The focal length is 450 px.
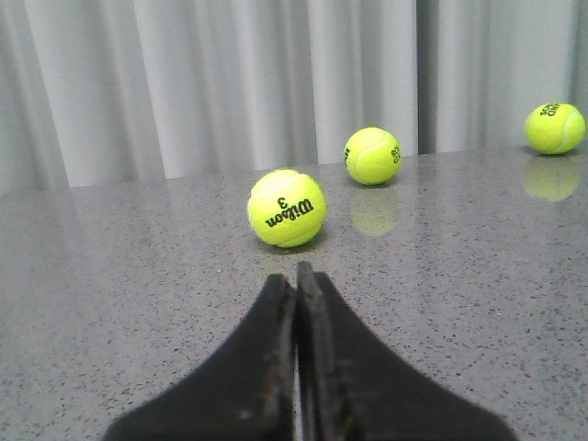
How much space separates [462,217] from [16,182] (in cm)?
63.1

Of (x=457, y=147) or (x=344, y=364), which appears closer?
(x=344, y=364)

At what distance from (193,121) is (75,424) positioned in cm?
49.4

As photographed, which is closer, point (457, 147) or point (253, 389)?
point (253, 389)

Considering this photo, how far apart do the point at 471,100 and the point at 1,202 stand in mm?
689

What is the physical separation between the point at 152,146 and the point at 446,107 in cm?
43.5

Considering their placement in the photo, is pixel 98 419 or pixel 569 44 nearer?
pixel 98 419

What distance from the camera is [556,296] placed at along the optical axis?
0.290 metres

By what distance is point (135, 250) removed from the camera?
1.406 ft

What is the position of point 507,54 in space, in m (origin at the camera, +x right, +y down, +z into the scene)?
(0.302, -0.206, 0.645)

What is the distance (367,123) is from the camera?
2.218 feet

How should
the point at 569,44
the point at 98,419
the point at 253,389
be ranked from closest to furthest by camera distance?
the point at 253,389 < the point at 98,419 < the point at 569,44

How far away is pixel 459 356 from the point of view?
0.246m

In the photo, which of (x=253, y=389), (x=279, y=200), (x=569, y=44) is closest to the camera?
(x=253, y=389)

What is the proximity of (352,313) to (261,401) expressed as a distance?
0.037 meters

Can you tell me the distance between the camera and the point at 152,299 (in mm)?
337

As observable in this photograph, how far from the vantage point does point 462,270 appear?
0.332m

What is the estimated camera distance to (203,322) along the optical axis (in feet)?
0.990

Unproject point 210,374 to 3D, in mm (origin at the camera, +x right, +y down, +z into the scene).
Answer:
(-13, 27, 71)

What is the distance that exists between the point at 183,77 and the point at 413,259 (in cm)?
44.0

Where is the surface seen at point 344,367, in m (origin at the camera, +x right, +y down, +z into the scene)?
(0.008, 0.027, 0.073)

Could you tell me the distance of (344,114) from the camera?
0.660 metres

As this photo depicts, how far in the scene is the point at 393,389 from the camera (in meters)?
0.067
